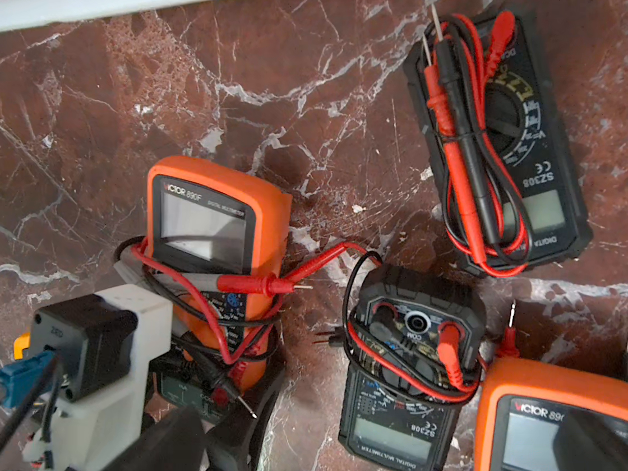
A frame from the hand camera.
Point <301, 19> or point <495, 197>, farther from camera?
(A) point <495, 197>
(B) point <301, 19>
(B) point <301, 19>
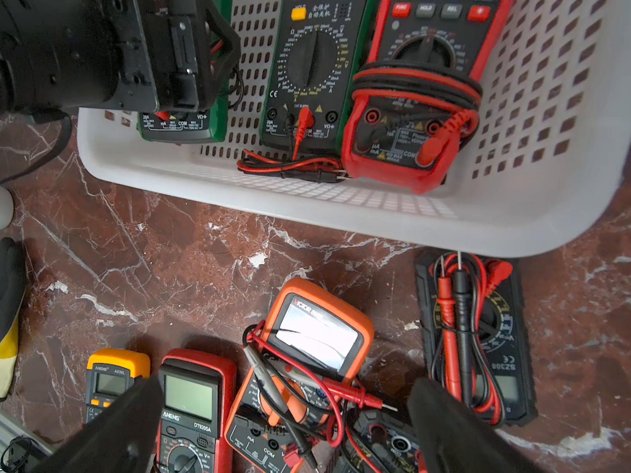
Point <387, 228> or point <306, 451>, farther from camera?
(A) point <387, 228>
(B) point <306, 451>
(B) point <306, 451>
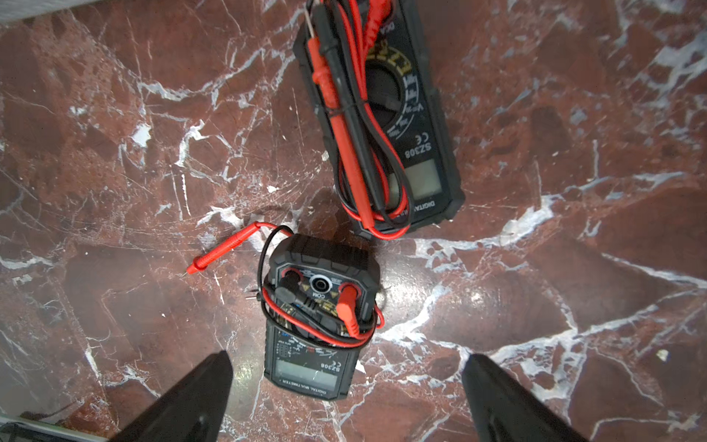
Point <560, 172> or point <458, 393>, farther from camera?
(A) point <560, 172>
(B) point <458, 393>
(B) point <458, 393>
